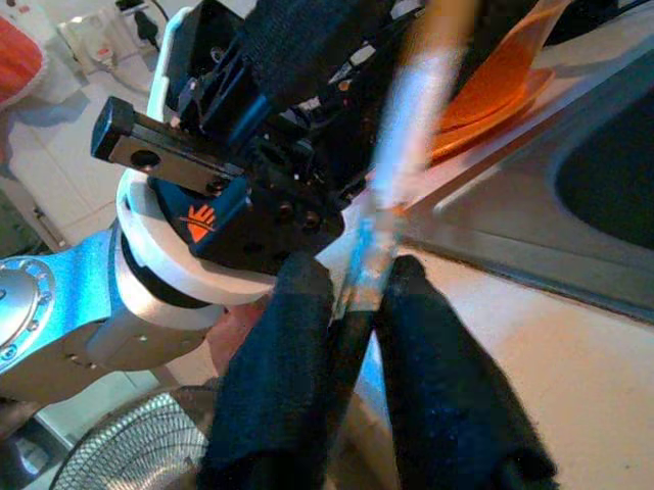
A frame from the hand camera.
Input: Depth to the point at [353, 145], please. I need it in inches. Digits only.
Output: 5.0
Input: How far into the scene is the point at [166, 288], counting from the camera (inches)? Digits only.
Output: 5.5
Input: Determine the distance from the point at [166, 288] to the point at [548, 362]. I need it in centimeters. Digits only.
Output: 12.6
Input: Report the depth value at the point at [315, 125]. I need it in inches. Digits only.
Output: 5.2
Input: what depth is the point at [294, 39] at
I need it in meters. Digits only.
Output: 0.078
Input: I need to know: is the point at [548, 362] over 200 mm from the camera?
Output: no
